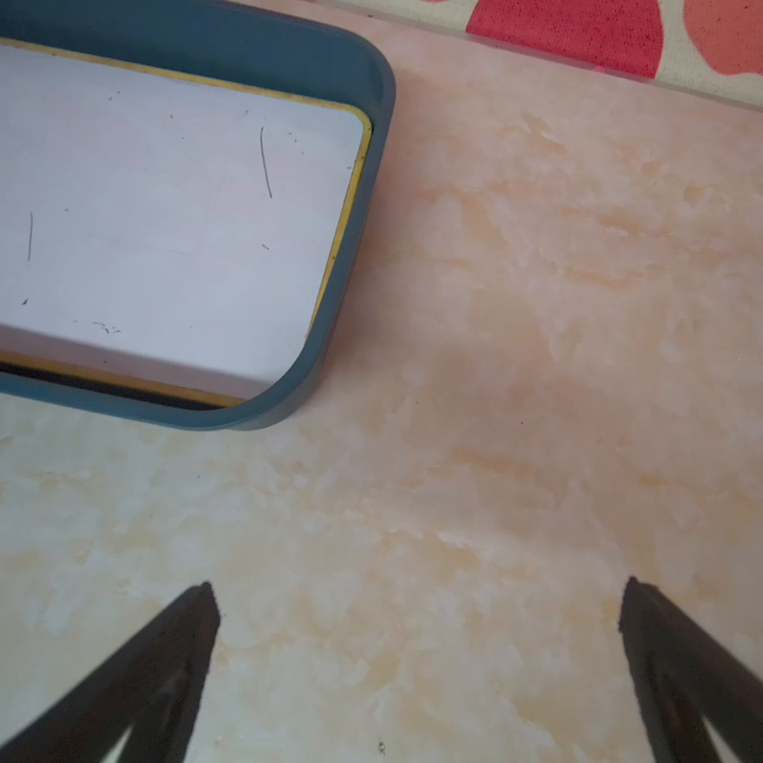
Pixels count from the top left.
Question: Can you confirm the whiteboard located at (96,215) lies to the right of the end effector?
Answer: no

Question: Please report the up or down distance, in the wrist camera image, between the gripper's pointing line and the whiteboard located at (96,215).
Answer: up by 2.0 inches

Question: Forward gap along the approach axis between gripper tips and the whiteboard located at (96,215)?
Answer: 8.4 inches

